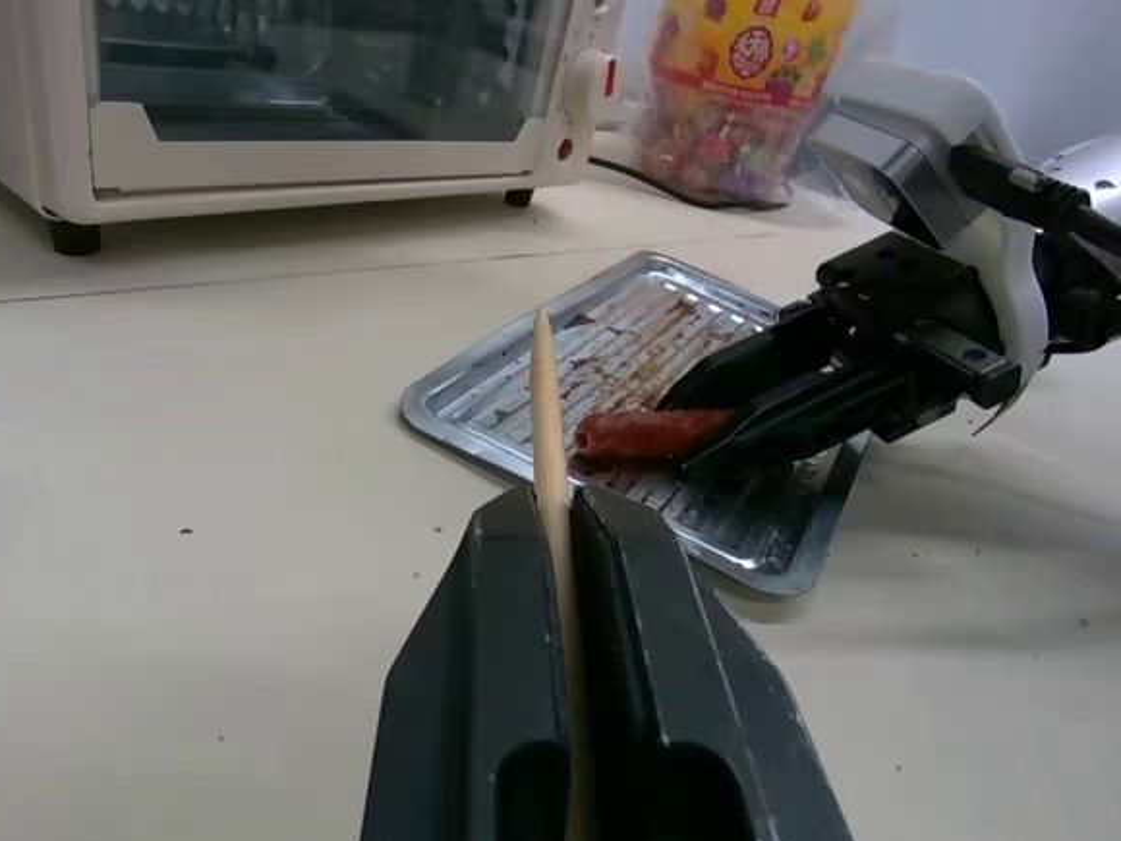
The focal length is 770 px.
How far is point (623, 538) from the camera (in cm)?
7.8
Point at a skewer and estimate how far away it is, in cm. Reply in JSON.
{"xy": [549, 441], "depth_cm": 11.3}
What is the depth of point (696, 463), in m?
0.249
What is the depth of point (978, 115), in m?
0.197
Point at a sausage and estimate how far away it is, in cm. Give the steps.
Location: (650, 432)
Opposite edges: (576, 435), (718, 435)
Apparent size = 718 − 576 = 142 px
Actual size ≈ 4.7 cm
Depth = focal length × actual size / apparent size = 770 × 4.7 / 142 = 25.5 cm
